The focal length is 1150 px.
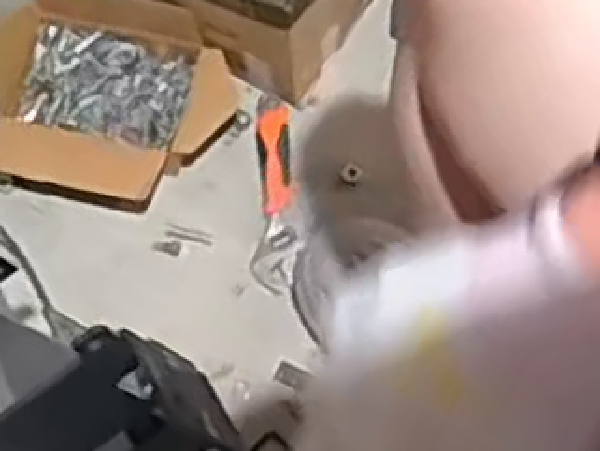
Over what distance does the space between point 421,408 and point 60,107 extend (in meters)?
0.73

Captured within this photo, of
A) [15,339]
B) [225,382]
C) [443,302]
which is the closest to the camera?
[443,302]

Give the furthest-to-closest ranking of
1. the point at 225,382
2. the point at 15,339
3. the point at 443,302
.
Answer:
the point at 225,382 > the point at 15,339 > the point at 443,302

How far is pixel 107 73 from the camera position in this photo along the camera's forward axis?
41.14 inches

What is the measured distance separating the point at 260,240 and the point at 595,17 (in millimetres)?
522

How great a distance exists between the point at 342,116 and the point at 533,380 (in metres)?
0.70

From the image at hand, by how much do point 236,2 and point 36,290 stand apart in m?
0.29

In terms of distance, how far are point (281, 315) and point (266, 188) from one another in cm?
11.9

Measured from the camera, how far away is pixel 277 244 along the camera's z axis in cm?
99.5

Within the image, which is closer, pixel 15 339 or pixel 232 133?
pixel 15 339

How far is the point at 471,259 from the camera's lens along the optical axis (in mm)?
382

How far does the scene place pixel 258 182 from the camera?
1.02 metres

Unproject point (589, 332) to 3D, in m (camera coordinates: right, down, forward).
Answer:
(0.087, 0.032, 0.343)

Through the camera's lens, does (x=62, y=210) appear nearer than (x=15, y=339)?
No

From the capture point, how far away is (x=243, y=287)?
38.87 inches

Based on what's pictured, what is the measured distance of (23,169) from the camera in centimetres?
98.3

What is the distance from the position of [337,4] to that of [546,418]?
74.3 centimetres

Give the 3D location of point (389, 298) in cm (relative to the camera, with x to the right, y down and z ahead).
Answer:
(3.1, 2.5, 39.2)

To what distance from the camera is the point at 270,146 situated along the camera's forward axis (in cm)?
102.8

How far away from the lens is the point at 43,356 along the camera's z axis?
0.78 metres

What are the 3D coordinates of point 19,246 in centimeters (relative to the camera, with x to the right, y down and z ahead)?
(-23.9, 1.8, 97.9)

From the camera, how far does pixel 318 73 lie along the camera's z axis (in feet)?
3.50
